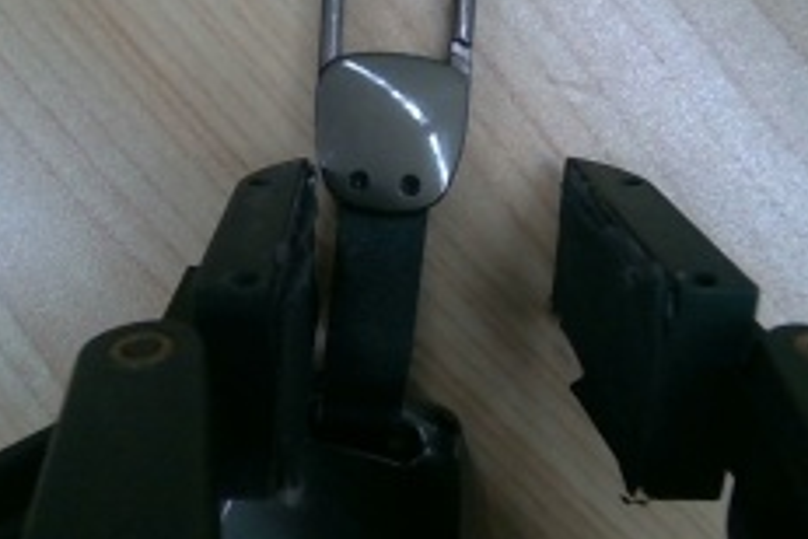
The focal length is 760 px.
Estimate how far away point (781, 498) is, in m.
0.062
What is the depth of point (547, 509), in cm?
11.2
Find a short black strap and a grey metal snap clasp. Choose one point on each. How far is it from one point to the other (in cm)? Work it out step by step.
Short black strap: at (383, 239), depth ≈ 10.0 cm
Grey metal snap clasp: at (393, 96), depth ≈ 10.1 cm
Gap across the image ≈ 1.9 cm
Depth gap = 10.1 - 10.0 = 0.1 cm
Total distance = √(gap across the image² + depth gap²) = √(1.9² + 0.1²) = 1.9 cm
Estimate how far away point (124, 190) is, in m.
0.113
